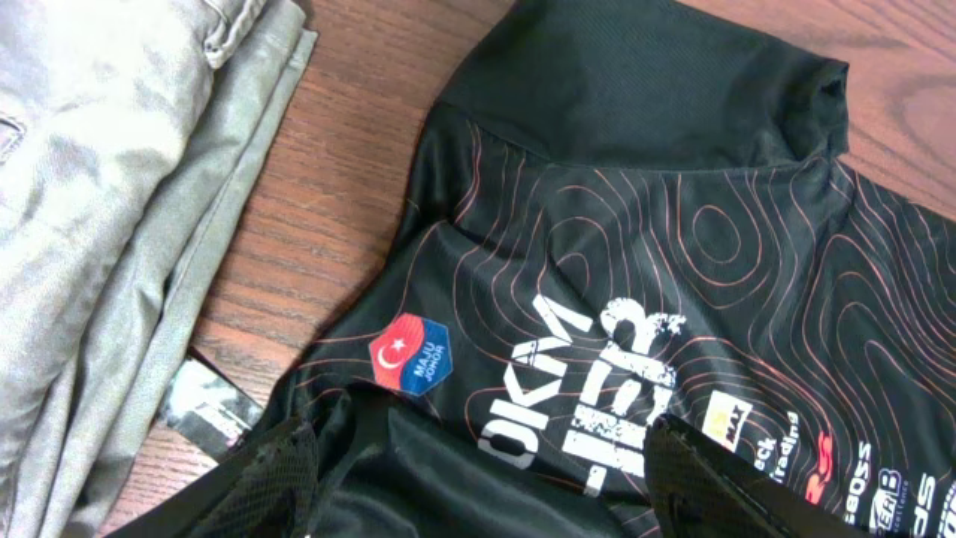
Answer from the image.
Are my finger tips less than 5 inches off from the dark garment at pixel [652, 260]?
No
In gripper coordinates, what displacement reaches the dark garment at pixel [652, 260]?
Right: 3.7 inches; down: 1.7 inches; forward: 6.9 inches
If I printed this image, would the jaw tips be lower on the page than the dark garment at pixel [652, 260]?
Yes
